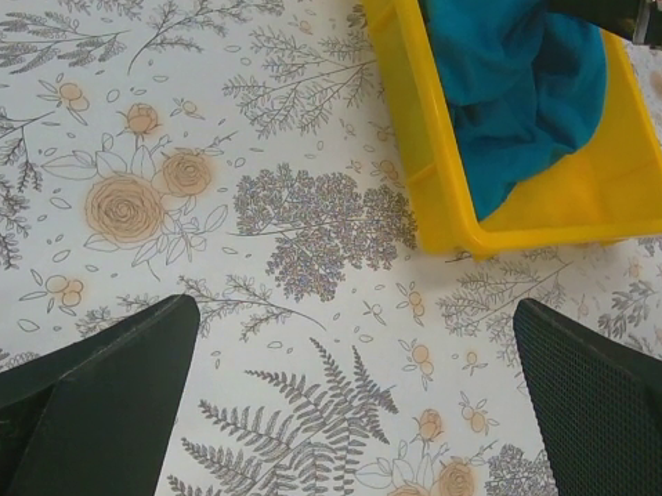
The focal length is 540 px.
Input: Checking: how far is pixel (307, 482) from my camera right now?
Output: It's about 11.5 in away.
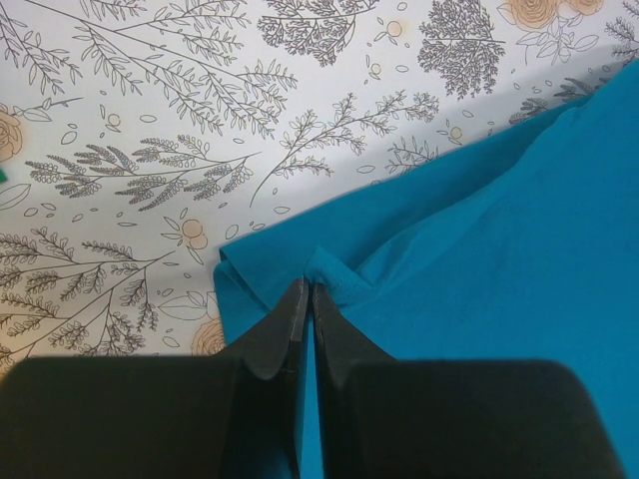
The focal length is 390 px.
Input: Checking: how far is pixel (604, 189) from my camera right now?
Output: It's about 10.5 in away.
